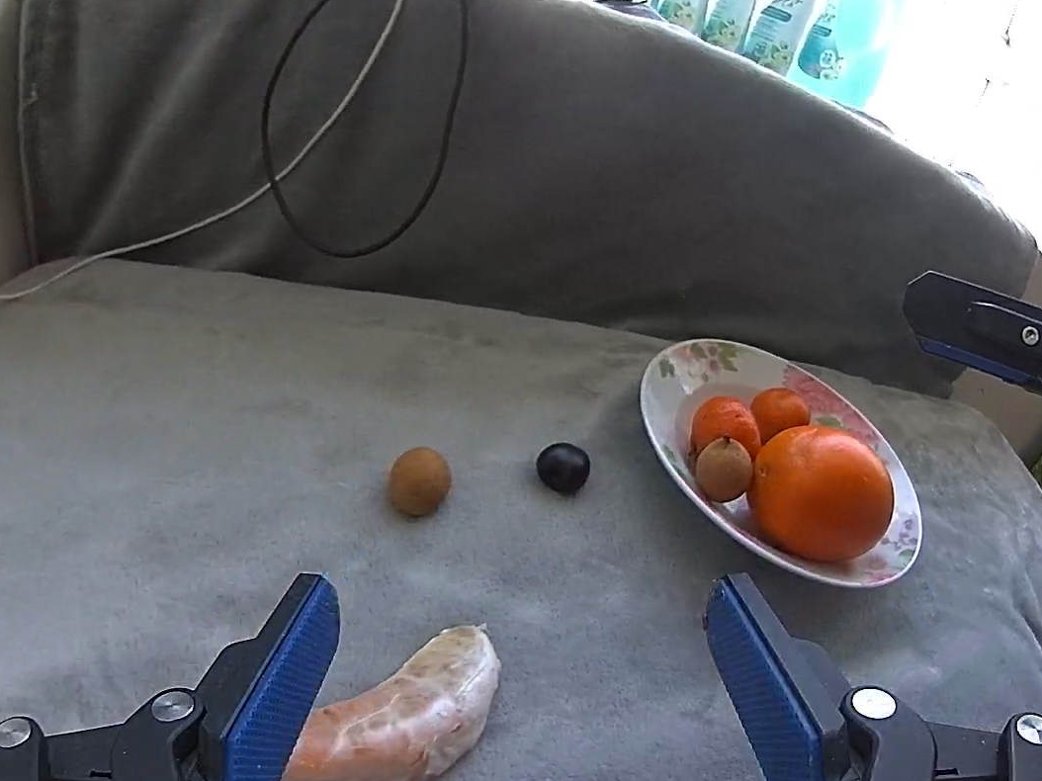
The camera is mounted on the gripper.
Q: When the dark fruit located at <563, 469> is moved over to the peeled citrus segment, does it end up farther from the camera or closer to it?
A: Closer.
Q: What is the depth of the peeled citrus segment relative to the loose brown fruit located at <419, 481>, as seen from the camera: closer or farther?
A: Closer.
Q: Is the gripper opening of 0.01m wide enough to fit around the loose brown fruit located at <419, 481>? Answer yes or no.
A: No.
Q: To get to the dark fruit located at <563, 469>, does the peeled citrus segment need to travel up or down in the frame?
A: Up.
Q: If you start at the loose brown fruit located at <419, 481> and move toward the peeled citrus segment in the picture, do you go down or up?
A: Down.
